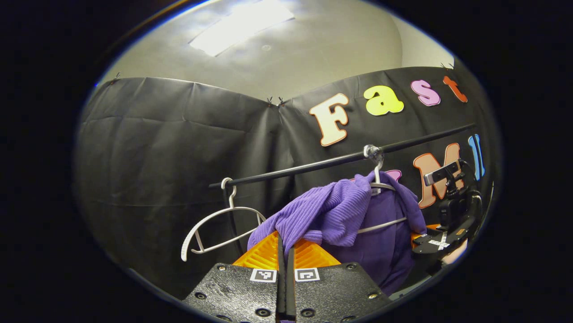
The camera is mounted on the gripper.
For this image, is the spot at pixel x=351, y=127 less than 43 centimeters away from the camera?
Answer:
no
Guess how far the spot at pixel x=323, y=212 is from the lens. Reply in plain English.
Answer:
Roughly 13.3 centimeters from the viewpoint.
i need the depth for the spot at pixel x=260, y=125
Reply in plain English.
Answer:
Maybe 87.3 centimeters.
